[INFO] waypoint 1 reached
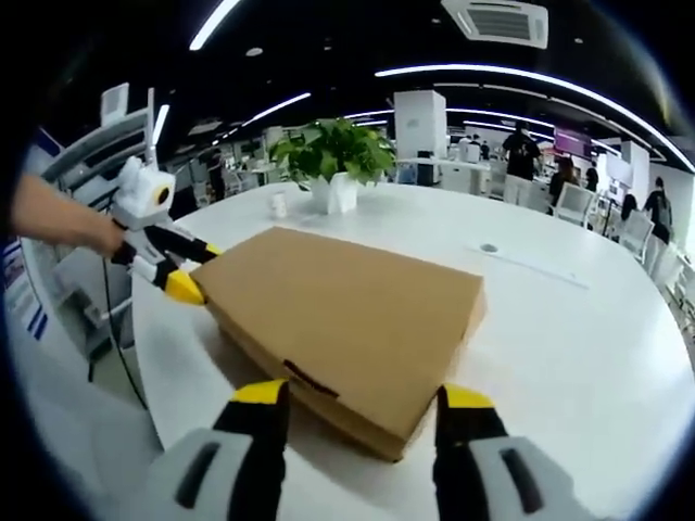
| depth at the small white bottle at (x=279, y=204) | 68 cm |
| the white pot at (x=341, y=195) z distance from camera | 65 cm |
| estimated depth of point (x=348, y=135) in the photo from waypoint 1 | 54 cm |
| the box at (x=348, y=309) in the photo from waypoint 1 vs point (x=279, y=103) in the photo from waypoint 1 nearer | the box at (x=348, y=309) in the photo from waypoint 1 |
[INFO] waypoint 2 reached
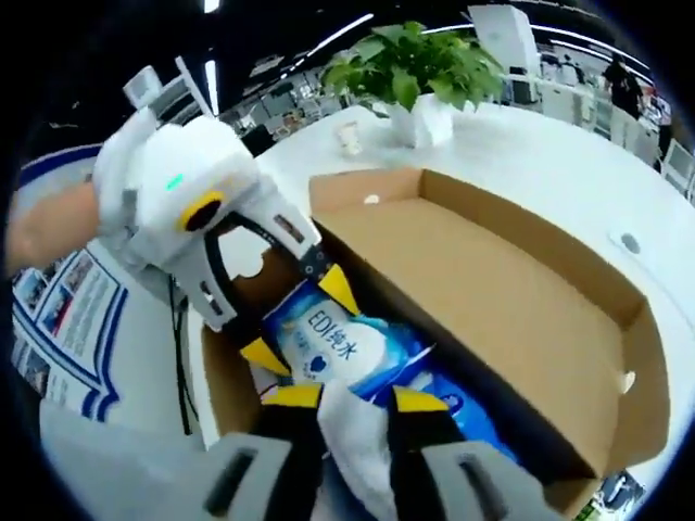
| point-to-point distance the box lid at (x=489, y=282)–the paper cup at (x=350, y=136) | 52 cm |
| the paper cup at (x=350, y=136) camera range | 49 cm |
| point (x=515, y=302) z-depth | 12 cm |
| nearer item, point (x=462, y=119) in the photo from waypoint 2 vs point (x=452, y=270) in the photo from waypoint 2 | point (x=452, y=270) in the photo from waypoint 2 |
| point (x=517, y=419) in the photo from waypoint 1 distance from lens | 14 cm |
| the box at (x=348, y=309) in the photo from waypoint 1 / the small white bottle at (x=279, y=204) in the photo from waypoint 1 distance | 64 cm |
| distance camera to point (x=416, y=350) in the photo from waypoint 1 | 12 cm |
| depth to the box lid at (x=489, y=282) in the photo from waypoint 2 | 14 cm |
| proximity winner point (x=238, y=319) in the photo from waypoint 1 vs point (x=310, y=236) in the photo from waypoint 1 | point (x=238, y=319) in the photo from waypoint 1 |
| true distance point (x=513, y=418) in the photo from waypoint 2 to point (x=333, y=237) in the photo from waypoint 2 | 17 cm |
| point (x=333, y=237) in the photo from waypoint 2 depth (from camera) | 18 cm |
